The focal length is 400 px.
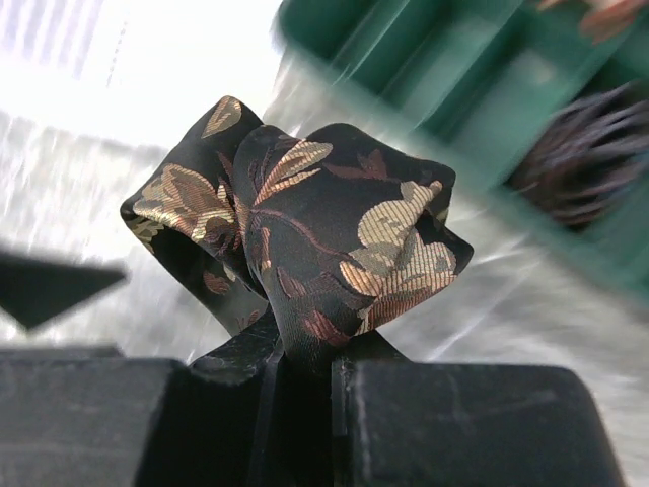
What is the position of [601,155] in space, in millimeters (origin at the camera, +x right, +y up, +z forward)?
(151, 48, 221)

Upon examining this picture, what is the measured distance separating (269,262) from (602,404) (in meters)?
0.30

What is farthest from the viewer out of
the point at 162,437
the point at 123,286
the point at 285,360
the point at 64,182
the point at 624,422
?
the point at 64,182

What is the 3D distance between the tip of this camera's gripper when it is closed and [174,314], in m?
0.26

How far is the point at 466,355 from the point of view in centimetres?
29.9

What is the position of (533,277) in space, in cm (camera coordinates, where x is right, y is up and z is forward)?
(14.9, -2.7, 29.2)

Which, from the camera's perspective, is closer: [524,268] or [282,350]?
[282,350]

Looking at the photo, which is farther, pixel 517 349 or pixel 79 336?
pixel 79 336

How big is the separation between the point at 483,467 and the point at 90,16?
0.53m

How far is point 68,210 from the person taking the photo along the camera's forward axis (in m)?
0.40

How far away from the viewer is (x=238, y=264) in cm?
10.2

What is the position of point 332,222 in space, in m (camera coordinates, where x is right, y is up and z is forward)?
(0.000, 0.004, 0.085)

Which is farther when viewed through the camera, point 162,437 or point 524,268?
point 524,268

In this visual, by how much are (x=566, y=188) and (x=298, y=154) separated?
0.20 metres

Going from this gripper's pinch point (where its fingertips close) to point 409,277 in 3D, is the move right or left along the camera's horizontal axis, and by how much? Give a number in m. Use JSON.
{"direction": "right", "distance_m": 0.023}

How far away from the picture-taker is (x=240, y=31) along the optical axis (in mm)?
361

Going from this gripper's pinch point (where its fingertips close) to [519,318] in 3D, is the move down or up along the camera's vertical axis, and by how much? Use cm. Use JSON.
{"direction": "down", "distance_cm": 3.8}

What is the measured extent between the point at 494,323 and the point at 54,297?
0.31 m

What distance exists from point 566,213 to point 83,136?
439 millimetres

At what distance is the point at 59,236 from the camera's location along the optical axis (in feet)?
1.32

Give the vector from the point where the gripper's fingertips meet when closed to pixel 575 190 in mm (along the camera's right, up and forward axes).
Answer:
(144, 47, 76)

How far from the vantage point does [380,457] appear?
29 millimetres

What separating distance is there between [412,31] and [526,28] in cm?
7.9

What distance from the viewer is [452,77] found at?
0.31 m

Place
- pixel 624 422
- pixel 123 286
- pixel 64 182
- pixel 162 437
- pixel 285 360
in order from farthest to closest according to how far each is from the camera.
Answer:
pixel 64 182, pixel 123 286, pixel 624 422, pixel 285 360, pixel 162 437

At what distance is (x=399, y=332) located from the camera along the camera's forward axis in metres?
0.31

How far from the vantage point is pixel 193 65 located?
0.37 m
